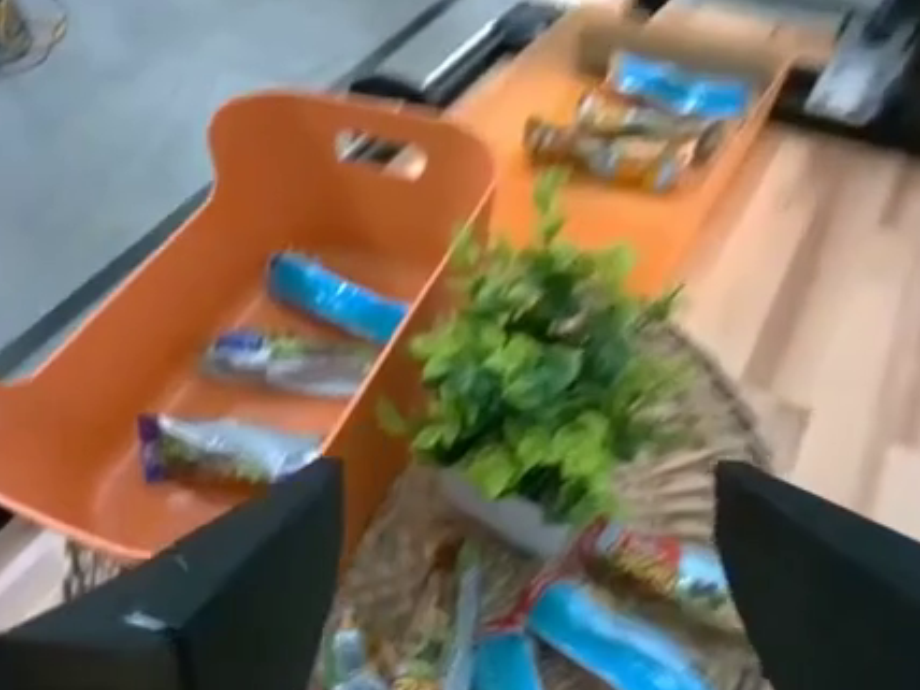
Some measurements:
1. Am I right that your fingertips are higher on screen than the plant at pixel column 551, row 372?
No.
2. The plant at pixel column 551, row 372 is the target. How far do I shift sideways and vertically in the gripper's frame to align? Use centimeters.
It's 2.0 cm right and 3.1 cm down in the gripper's frame.
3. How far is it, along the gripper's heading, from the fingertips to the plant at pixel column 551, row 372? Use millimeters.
136 mm.
